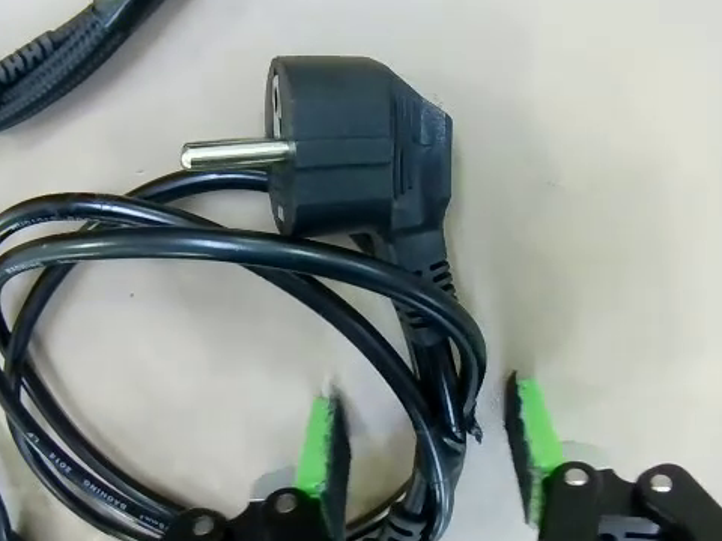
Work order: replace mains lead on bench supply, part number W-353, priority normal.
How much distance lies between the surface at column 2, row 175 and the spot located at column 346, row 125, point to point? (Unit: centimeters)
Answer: About 11.1 cm
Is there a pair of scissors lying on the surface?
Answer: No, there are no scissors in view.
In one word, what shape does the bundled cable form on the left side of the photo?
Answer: Loop
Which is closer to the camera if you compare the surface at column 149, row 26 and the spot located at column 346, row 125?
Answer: The spot located at column 346, row 125
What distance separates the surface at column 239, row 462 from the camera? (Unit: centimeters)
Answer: About 16.8 cm
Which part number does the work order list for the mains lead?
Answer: The work order lists part number W-353.
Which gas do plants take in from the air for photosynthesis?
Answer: Carbon dioxide
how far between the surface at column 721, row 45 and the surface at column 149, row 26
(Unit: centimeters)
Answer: About 14.2 cm
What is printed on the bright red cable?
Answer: The cable is black, not red.
